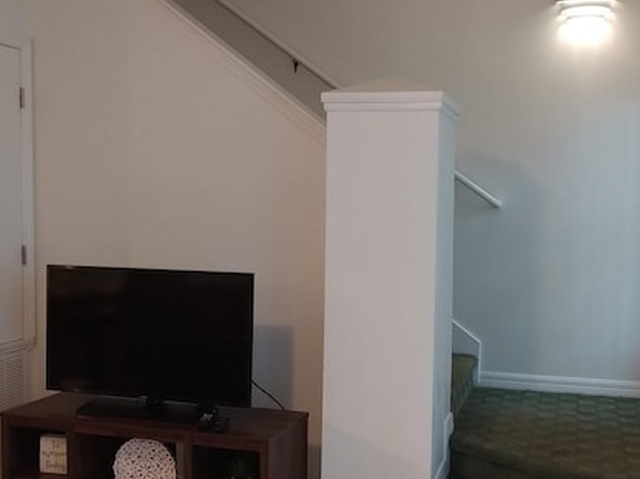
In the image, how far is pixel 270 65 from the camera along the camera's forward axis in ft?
14.7

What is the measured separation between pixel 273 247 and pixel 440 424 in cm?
102

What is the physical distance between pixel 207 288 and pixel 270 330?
0.50 m

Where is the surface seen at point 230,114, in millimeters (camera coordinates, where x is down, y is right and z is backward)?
(-535, -381, -3475)

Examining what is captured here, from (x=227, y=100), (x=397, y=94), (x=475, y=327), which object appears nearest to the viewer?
(x=397, y=94)

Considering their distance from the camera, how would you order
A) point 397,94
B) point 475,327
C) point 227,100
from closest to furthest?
point 397,94 < point 227,100 < point 475,327

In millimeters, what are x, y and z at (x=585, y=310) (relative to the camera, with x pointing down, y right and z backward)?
(357, 1334, -3959)

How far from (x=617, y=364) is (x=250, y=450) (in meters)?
2.03

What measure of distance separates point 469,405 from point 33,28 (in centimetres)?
265

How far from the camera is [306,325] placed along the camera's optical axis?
3.41 m

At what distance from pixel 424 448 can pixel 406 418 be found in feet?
0.44

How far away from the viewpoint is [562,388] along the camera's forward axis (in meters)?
4.01

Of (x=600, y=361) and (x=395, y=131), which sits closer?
(x=395, y=131)

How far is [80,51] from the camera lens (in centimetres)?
369

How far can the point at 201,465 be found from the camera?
9.95 feet

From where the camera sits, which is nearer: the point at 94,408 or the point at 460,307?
the point at 94,408

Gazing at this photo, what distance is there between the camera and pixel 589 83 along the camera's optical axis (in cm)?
389

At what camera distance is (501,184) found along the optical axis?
13.3 ft

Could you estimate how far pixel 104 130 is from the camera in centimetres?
367

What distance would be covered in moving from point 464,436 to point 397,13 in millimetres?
2219

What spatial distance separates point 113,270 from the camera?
10.5 feet

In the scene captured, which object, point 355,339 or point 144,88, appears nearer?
point 355,339

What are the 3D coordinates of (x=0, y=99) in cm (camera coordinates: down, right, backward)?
(-61, -138, -357)
